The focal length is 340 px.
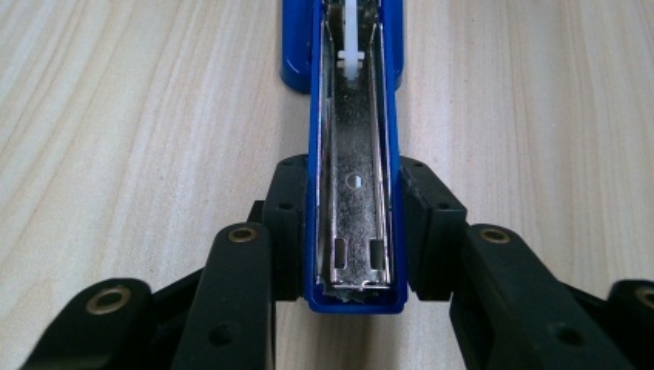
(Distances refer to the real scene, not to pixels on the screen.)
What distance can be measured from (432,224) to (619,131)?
4.89 inches

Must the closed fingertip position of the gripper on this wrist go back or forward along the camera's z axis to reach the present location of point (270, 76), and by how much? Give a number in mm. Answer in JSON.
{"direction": "forward", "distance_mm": 27}

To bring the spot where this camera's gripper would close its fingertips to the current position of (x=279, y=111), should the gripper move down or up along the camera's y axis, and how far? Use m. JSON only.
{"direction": "up", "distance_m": 0.031}

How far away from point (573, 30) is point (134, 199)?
0.20 metres

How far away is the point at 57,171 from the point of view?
0.395ft

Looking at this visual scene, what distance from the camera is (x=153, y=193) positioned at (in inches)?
4.72

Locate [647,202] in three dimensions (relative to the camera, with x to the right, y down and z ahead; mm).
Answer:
(125, 7, 130)

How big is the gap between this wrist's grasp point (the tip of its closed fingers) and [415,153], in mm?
34

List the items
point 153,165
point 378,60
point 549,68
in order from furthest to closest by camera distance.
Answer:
point 549,68 → point 153,165 → point 378,60

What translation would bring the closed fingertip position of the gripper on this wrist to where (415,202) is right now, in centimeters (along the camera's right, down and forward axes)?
(1.1, 0.2, -3.3)

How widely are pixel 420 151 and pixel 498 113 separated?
0.131ft

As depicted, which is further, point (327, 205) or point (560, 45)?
point (560, 45)

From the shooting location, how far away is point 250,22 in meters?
0.15

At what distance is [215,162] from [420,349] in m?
0.10

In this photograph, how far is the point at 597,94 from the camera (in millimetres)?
146

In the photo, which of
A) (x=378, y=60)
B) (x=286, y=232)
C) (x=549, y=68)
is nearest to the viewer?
(x=286, y=232)

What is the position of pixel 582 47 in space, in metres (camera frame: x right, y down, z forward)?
(0.118, -0.064, 0.154)

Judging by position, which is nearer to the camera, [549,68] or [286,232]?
[286,232]

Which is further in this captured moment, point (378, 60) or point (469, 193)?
point (469, 193)

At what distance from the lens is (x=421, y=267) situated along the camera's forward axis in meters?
0.08

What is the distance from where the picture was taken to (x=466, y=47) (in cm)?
15.0

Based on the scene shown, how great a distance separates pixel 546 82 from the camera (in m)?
0.15

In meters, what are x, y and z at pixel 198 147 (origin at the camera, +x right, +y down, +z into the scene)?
(-0.049, -0.014, 0.127)

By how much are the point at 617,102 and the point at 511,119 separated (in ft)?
0.17

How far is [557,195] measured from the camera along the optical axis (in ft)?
0.42

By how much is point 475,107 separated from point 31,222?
172 mm

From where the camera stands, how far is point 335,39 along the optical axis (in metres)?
0.10
